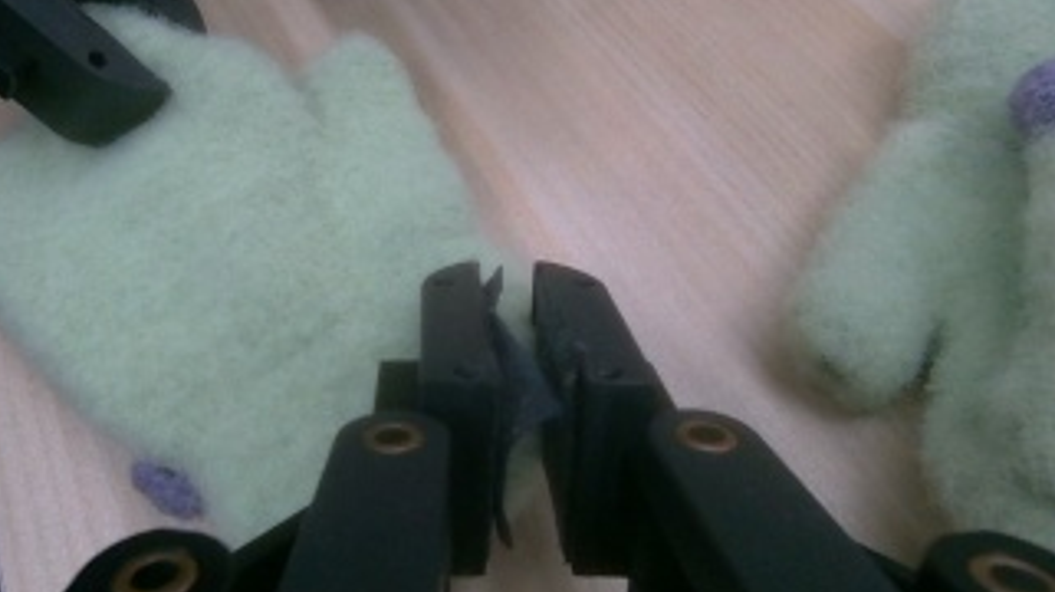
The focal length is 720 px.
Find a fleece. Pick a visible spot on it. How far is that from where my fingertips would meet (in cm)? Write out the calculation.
Where the fingertips would meet: at (495, 314), depth ≈ 11.2 cm
Fleece: at (195, 261), depth ≈ 11.3 cm
Forward = object depth − fingertip depth = 11.3 − 11.2 = 0.1 cm
Right of the fingertips ≈ -4.7 cm
Down from the fingertips ≈ -0.8 cm
Distance = √(forward² + right² + down²) = √(0.1² + (-4.7)² + (-0.8)²) = 4.8 cm
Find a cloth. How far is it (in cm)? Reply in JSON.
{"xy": [964, 297], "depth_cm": 10.4}
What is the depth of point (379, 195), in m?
0.101
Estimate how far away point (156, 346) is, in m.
0.103
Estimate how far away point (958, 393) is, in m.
0.097
